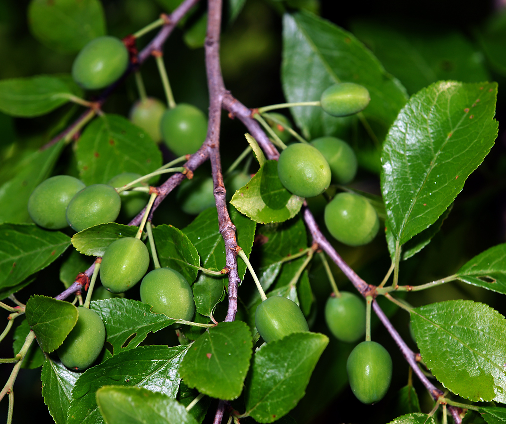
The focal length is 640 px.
(1) what is distance of the thin stem near x=288, y=105 to the camera
Solution: About 8.4 inches.
(2) Depth of the serrated leaf near x=435, y=152 from the viewer?
Solution: About 7.9 inches.
(3) Distance from the serrated leaf near x=435, y=152 to the thin stem near x=288, y=105?
Solution: About 2.0 inches.
(4) Compare the surface at x=416, y=163 with the green plum near x=83, y=341: which one is closer to the camera?
Solution: The green plum near x=83, y=341.
(5) Estimate the camera's range to the surface at x=468, y=152.
Solution: About 7.7 inches.
(6) Relative to the camera, is the surface at x=495, y=364 farther off than the surface at x=336, y=299? Answer yes or no.
Solution: No.
(7) Calculate the distance from the surface at x=468, y=152 to the green plum near x=83, y=341.
Solution: About 5.0 inches.
(8) Judging from the image, how far is the surface at x=495, y=364 from the surface at x=416, y=163?
Solution: About 2.5 inches.
